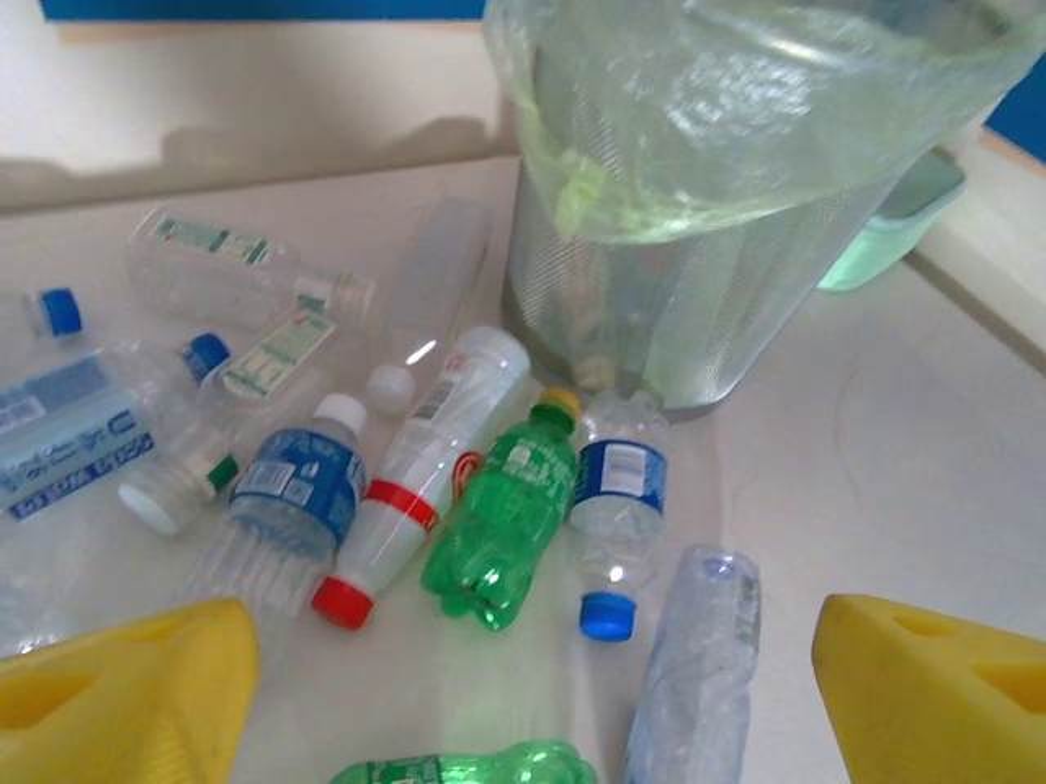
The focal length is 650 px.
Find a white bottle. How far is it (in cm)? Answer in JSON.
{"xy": [430, 458], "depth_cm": 37.2}
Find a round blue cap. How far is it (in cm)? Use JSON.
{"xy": [608, 613], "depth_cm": 35.0}
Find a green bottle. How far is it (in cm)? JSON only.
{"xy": [502, 523], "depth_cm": 35.2}
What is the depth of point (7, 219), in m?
0.50
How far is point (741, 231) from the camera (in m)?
0.34
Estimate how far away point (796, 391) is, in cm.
54.3
